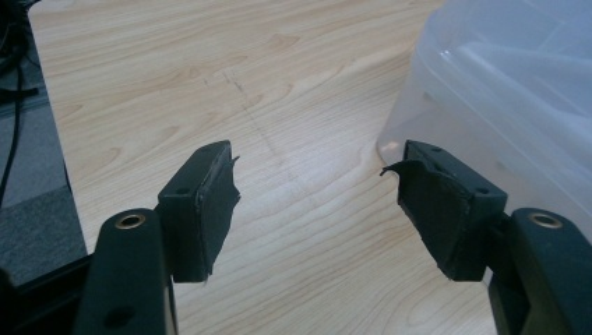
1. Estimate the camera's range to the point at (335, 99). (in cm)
about 29.8 cm
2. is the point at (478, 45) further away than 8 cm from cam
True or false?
true
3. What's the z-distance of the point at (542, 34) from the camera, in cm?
about 13.8 cm
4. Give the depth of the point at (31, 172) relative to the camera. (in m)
about 0.975 m
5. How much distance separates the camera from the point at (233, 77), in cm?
about 30.5 cm
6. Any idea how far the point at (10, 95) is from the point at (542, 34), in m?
about 1.532 m
